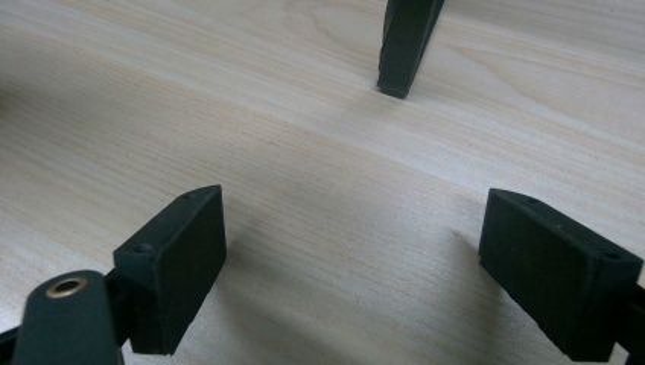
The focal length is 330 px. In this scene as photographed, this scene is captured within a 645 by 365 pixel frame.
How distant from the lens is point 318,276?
4.98 inches

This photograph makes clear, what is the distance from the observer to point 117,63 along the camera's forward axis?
185 mm

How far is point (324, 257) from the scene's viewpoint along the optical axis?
0.425 feet

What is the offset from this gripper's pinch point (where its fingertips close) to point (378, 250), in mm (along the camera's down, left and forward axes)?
(18, -14, 19)

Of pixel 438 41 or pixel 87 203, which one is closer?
pixel 87 203

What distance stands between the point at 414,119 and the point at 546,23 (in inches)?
4.85

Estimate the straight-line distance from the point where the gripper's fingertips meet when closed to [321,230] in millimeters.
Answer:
28

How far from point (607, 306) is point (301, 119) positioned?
5.15 inches

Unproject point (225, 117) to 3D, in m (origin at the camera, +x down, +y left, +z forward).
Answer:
(-0.032, 0.047, 0.163)

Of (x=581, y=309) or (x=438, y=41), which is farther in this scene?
(x=438, y=41)

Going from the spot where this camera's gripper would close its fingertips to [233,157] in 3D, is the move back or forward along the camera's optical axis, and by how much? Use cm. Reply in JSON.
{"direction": "forward", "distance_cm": 4.1}

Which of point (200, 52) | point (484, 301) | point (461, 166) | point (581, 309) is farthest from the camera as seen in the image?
point (200, 52)

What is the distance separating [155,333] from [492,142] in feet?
0.515

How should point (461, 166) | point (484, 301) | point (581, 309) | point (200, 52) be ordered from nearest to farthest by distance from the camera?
point (581, 309), point (484, 301), point (461, 166), point (200, 52)

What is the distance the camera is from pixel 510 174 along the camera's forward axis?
151 mm

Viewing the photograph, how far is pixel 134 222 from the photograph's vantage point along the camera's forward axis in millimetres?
137

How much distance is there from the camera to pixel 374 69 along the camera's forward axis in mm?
184

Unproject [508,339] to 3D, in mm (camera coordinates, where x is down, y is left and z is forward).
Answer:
(54, -65, 113)

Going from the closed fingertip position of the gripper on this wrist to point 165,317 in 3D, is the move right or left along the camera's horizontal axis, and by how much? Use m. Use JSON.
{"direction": "left", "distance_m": 0.040}

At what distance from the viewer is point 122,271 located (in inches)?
2.45

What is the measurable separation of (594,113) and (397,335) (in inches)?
6.09

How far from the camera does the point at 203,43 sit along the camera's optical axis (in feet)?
0.637

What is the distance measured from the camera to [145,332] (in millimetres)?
65

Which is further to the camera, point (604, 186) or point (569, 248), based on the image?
point (604, 186)

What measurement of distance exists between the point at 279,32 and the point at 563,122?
0.162 metres

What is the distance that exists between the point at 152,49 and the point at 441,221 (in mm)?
184

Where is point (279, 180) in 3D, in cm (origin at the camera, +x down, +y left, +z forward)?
(-0.1, 1.9, 14.8)
